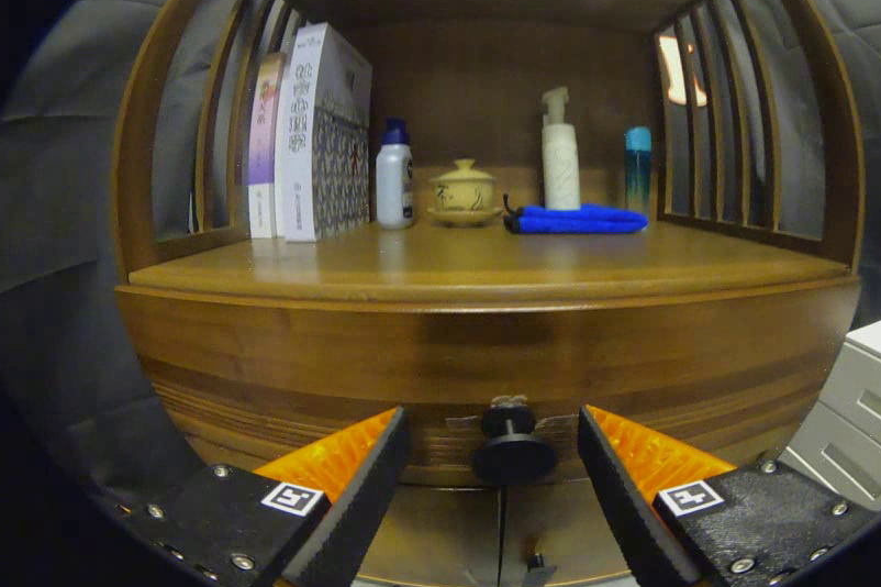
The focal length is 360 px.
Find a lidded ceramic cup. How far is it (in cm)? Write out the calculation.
Location: (464, 189)
Opposite edges: (432, 192), (498, 192)
Span in the image = 498 - 432 = 66 px
Real span: about 7.1 cm
Depth = focal length * real span / span in the image = 360 * 7.1 / 66 = 38.7 cm
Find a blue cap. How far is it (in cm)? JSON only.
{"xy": [396, 131], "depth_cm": 35.4}
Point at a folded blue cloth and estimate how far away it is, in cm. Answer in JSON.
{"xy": [578, 220], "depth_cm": 33.7}
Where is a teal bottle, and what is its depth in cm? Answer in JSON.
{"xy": [636, 168], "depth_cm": 40.1}
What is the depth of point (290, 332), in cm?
15.7
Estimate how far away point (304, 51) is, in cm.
25.2
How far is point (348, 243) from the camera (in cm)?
28.8
